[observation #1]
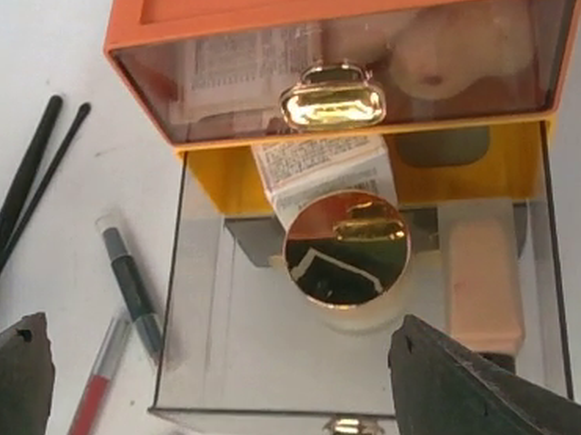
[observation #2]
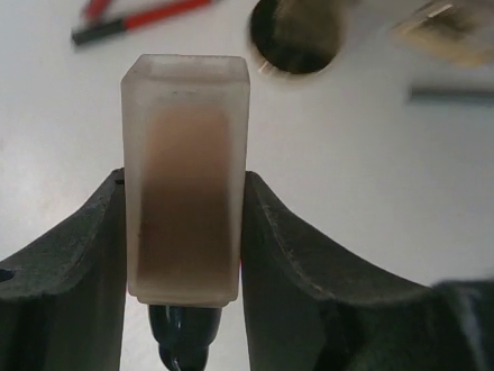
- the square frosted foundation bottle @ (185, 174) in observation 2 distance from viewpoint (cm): 12.2
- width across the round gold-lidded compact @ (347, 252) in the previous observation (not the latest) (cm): 5.5
